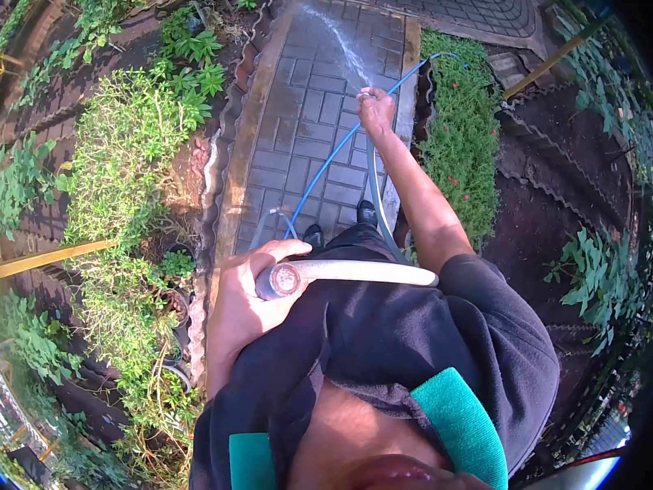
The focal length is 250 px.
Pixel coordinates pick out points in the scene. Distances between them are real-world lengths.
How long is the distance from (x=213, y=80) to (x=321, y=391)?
1.281 meters

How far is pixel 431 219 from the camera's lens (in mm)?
349

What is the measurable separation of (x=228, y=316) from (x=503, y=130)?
1.972m

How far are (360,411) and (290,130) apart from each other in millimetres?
1294

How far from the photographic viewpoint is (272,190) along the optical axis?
4.146ft

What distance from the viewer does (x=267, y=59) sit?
112.0cm

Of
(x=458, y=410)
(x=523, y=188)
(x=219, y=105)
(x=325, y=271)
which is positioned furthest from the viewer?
(x=523, y=188)

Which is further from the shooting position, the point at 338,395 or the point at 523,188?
the point at 523,188

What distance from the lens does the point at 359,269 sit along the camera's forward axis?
0.218m

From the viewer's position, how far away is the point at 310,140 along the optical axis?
1.219 metres

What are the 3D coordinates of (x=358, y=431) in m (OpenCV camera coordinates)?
(0.026, 0.132, 0.142)

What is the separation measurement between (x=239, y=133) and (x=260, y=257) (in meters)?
1.226

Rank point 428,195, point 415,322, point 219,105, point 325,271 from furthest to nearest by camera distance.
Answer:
point 219,105 > point 428,195 > point 325,271 > point 415,322

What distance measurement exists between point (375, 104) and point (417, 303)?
0.372 metres

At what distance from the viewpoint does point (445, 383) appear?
12.8 centimetres

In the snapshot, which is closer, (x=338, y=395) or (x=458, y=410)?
(x=458, y=410)

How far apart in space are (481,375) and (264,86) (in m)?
1.469

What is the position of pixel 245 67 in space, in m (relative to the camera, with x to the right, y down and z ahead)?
(-0.411, -0.955, 1.040)

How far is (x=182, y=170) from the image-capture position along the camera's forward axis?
1177 millimetres

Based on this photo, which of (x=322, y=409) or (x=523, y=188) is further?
(x=523, y=188)

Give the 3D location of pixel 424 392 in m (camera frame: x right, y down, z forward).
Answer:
(0.064, 0.092, 0.129)

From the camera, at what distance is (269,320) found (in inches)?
8.60

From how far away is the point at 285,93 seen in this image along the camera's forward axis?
117.0 centimetres
